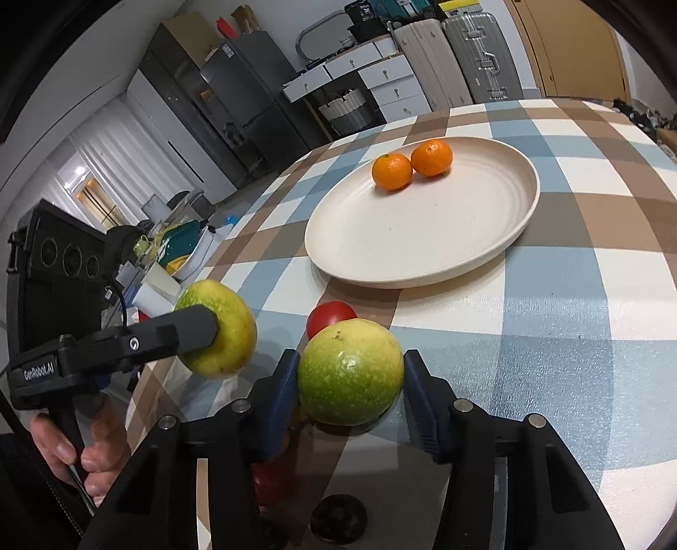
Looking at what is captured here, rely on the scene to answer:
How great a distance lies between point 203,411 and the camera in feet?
0.623

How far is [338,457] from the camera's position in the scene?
115mm

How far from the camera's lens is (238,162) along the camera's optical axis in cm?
268.9

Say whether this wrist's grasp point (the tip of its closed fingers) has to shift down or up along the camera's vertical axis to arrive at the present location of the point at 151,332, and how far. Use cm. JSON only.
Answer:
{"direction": "up", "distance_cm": 2.1}

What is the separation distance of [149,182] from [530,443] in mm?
4056

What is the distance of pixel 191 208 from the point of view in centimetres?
122.9

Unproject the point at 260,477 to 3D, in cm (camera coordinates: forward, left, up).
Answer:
(10.1, 4.5, -9.3)

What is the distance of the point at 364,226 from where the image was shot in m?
0.227

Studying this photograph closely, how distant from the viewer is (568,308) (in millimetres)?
103

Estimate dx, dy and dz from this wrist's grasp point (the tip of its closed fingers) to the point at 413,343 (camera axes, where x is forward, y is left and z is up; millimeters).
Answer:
(13, -34, 8)

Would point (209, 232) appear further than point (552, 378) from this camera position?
Yes

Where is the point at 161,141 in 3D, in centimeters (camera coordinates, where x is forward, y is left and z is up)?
(241.7, 261.6, 209.8)

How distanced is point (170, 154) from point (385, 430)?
4103 mm

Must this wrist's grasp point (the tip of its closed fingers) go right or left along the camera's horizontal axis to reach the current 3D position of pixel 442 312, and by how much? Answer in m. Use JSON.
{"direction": "right", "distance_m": 0.053}

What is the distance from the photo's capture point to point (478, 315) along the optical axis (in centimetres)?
13.2

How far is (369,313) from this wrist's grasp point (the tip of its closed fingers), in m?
0.050

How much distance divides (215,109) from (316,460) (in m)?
3.226

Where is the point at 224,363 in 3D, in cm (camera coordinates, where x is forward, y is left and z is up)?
(11.0, 6.0, -3.4)

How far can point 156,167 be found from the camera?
255.3 cm

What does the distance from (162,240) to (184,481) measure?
3.334ft

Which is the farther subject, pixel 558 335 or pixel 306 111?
pixel 306 111

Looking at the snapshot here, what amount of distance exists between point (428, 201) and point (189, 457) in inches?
9.06

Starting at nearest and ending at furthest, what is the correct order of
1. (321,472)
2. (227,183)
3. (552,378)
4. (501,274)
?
(552,378) → (321,472) → (501,274) → (227,183)

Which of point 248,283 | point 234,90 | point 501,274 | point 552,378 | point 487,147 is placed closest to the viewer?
point 552,378

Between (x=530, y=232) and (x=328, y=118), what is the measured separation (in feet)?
7.469

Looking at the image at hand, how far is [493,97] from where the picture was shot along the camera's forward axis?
126.9cm

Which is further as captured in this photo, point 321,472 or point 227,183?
point 227,183
